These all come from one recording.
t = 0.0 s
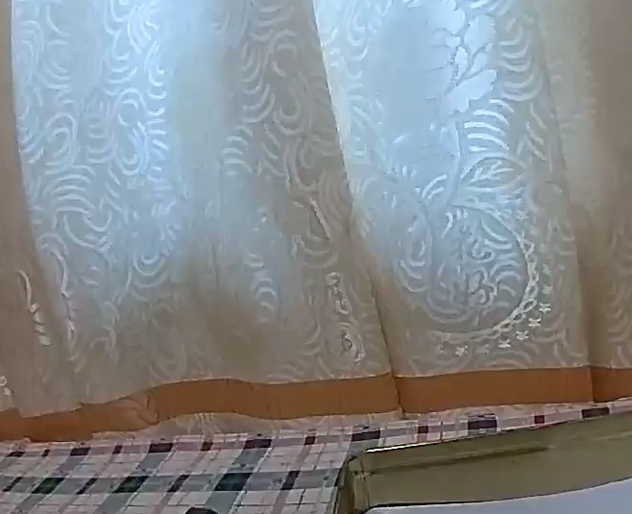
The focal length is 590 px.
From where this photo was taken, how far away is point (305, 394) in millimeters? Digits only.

444

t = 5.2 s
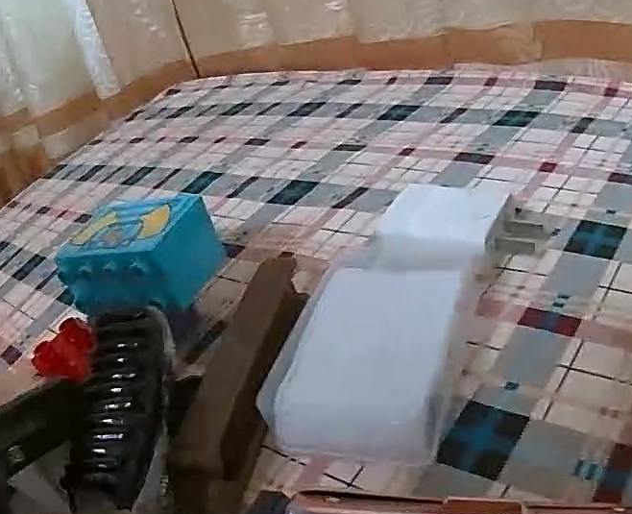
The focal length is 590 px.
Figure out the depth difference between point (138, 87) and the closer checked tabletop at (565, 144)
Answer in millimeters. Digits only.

373

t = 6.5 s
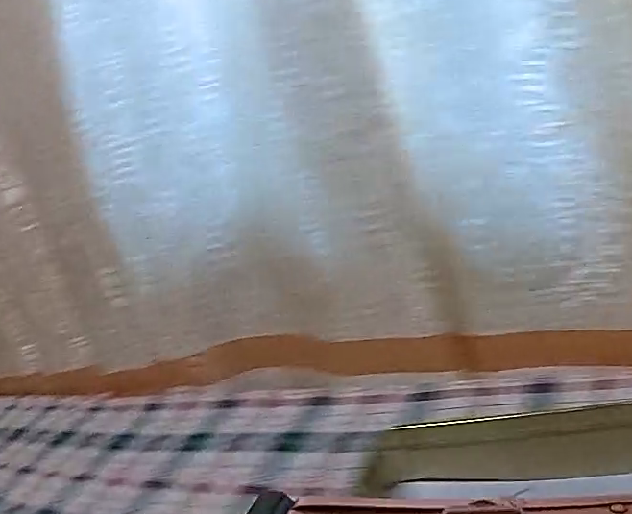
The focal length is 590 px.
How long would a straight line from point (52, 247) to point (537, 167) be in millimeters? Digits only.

437

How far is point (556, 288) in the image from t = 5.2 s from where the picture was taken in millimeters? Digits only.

208

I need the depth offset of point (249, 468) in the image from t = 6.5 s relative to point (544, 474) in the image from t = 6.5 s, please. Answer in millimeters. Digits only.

108

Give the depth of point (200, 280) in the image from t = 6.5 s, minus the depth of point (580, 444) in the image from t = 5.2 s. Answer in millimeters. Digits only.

356

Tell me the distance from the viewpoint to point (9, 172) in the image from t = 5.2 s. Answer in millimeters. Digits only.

1011

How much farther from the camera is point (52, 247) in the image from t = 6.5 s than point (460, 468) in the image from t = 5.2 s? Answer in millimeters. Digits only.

376

